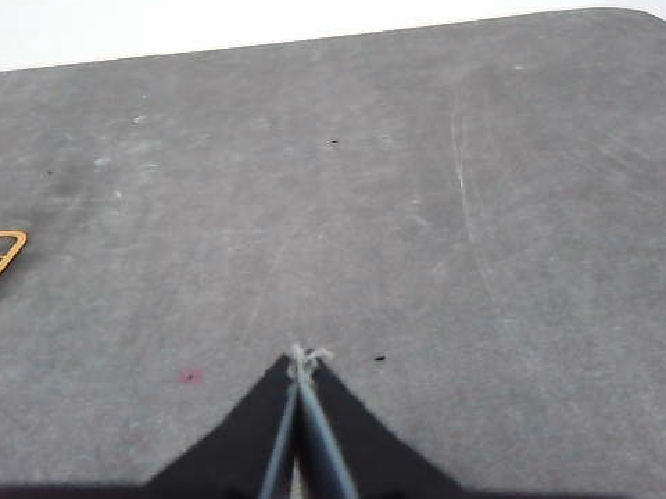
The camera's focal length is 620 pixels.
Depth comparison of the spot at (379, 203) and the spot at (601, 480): the farther is the spot at (379, 203).
Relative to the camera, the spot at (176, 43) sits at a depth of 71.4 cm.
The distance between the camera and the spot at (146, 258) comes out to 37.2 cm.
